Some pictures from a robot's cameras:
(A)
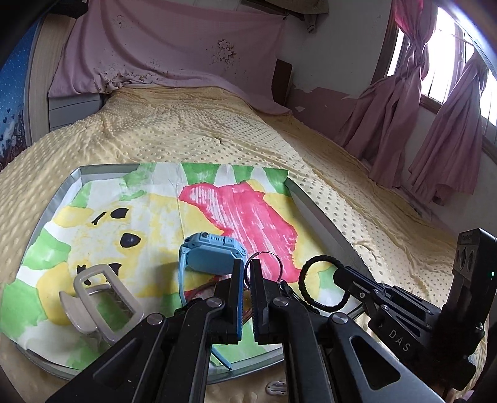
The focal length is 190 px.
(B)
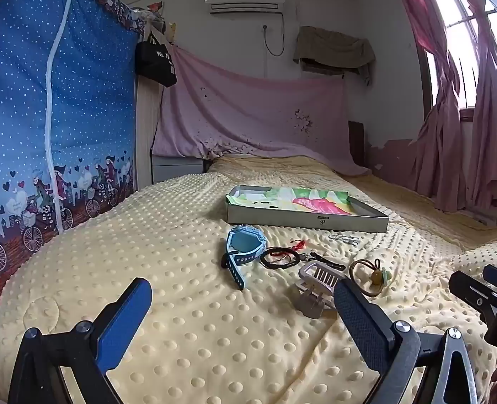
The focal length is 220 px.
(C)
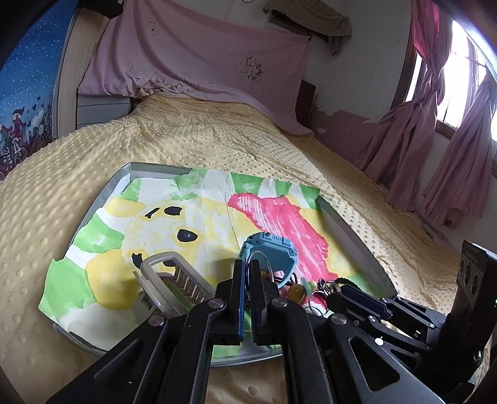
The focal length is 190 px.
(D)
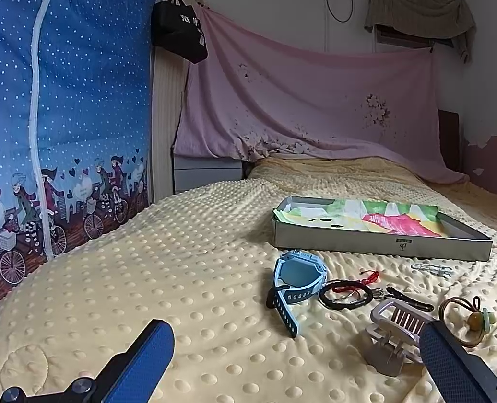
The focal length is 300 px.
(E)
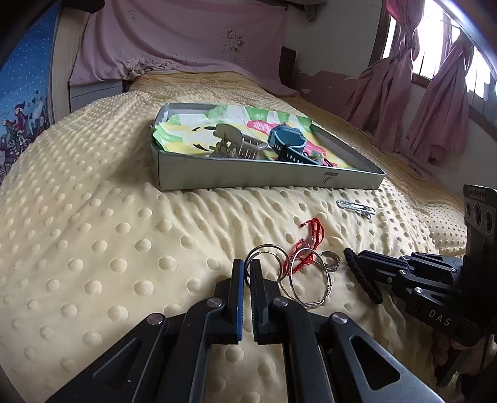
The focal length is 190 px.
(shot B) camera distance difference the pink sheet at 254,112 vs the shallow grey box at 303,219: 146cm
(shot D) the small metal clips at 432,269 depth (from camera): 32cm
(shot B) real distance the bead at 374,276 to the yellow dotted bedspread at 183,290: 23cm
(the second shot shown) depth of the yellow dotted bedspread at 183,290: 22cm
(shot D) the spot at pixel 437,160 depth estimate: 171cm
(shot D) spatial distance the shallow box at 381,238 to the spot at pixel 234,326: 24cm
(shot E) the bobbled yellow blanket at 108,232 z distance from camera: 11cm
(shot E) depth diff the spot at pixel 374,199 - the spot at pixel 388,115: -48cm
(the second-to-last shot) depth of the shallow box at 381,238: 37cm
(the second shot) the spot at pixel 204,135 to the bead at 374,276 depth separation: 141cm
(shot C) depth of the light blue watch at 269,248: 18cm
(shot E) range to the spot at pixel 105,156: 17cm
